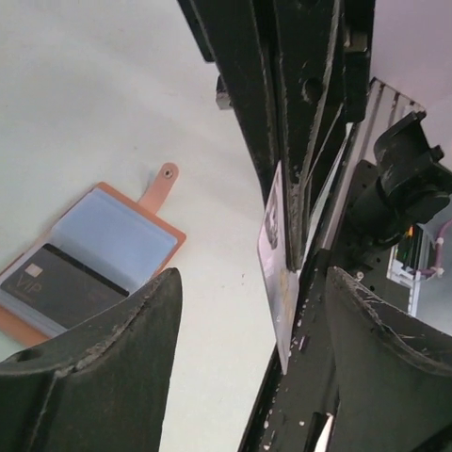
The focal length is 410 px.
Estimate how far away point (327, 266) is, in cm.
44.8
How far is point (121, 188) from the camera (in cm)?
41.3
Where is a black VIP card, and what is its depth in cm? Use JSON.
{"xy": [54, 282], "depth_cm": 33.1}
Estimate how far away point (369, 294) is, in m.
0.113
